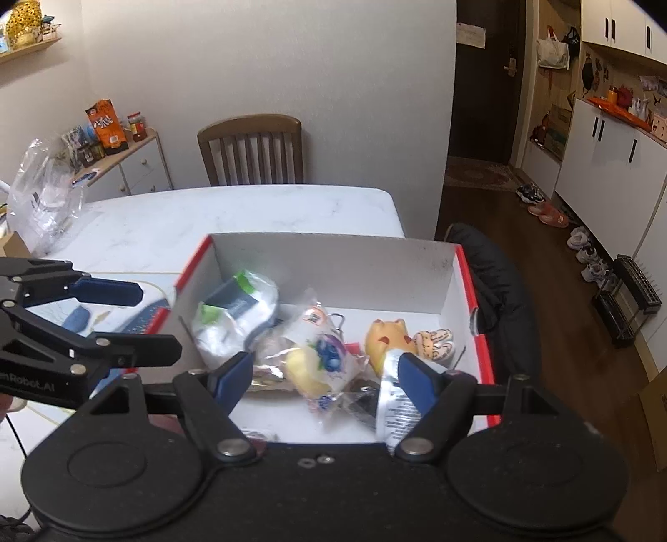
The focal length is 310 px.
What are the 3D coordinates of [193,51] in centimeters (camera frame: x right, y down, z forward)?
(-54.3, -94.9, 90.5)

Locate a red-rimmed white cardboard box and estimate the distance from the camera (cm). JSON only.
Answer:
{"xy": [334, 254], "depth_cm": 33.5}

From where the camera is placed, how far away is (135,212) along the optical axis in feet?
2.069

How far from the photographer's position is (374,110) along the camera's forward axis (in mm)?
1072

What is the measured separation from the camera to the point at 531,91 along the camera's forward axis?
1.886 m

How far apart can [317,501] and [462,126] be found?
9.917 feet

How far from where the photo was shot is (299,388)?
0.259 m

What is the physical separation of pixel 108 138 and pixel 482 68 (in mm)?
2799

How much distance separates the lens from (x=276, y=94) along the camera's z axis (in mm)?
1052

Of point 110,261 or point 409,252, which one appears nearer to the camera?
point 409,252

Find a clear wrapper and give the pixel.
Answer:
(317,363)

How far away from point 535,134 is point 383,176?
1.971 m

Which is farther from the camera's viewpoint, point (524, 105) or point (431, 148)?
point (524, 105)

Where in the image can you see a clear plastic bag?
(42, 200)

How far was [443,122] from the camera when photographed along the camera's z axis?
42.04 inches

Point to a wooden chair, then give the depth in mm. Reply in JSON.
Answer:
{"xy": [254, 150], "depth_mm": 1227}

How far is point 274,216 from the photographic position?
56.1 cm

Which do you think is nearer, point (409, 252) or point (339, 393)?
point (339, 393)

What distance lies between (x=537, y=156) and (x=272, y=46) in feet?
7.749

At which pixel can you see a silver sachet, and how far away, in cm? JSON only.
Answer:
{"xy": [392, 400], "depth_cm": 25.3}

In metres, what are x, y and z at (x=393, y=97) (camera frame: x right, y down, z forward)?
(0.255, -0.726, 1.025)

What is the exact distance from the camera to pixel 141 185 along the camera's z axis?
3.689 feet
